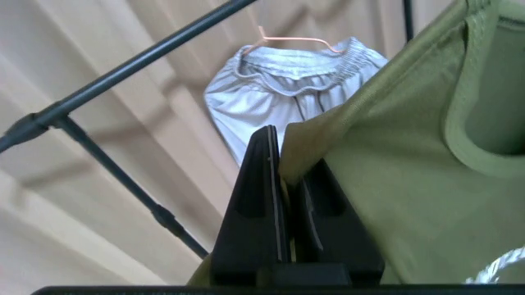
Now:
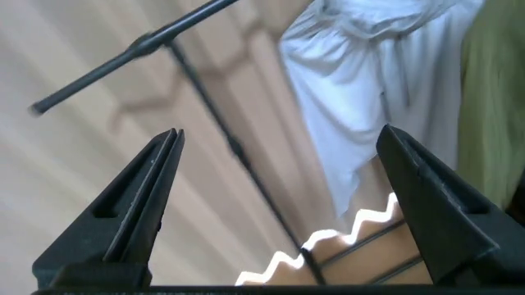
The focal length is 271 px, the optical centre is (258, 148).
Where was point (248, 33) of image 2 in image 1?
[167, 90]
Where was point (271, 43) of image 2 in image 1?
[195, 96]
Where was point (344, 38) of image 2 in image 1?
[267, 94]
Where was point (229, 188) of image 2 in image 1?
[172, 243]
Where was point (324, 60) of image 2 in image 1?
[251, 113]
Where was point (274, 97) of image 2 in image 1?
[206, 151]
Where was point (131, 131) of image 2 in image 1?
[41, 205]
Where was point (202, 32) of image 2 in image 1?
[117, 90]
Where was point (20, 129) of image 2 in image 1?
out of view
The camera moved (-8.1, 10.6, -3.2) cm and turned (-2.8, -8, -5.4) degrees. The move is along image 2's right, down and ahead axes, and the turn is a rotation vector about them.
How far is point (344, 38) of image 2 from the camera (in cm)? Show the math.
Match in image 1: (267, 94)
Lens distortion: small
Without the rotation = (267, 94) rotated by (2.8, 8, 5.4) degrees = (311, 82)
Parallax in y = 82 - 38 = 44 px
Pixels from centre = 82 - 148 = -66 px
Depth = (focal length · move down - pixels from centre · move ahead) / parallax = (271 · 10.6 - (-66) · (-3.2)) / 44 = (2872.6 - 211.2) / 44 = 2661.4 / 44 = 60.5 cm
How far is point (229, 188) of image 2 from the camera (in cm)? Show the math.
Match in image 1: (172, 243)
Lens distortion: small
Without the rotation = (172, 243) rotated by (2.8, 8, 5.4) degrees = (206, 219)
Parallax in y = 219 - 188 = 31 px
Pixels from centre = 219 - 148 = 71 px
Depth = (focal length · move down - pixels from centre · move ahead) / parallax = (271 · 10.6 - 71 · (-3.2)) / 31 = (2872.6 - (-227.2)) / 31 = 3099.8 / 31 = 100.0 cm
